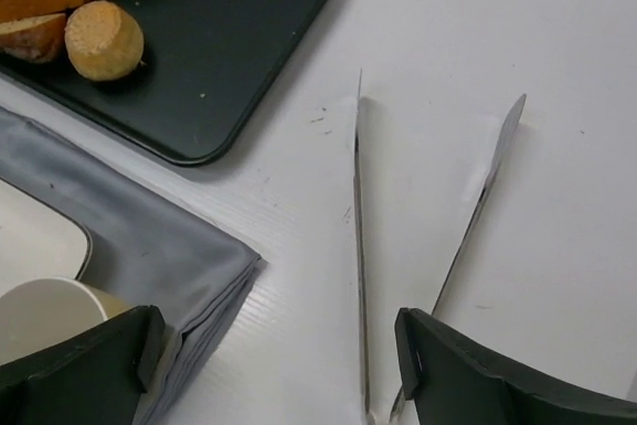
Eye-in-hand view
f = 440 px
Input: In a 180-degree rotated copy of this photo, is the gripper to the right of the round bun?
Output: No
Input: Scanning the gripper left-to-right across the camera view, does it line up with the round bun after or before crossing where it is now?
Output: Before
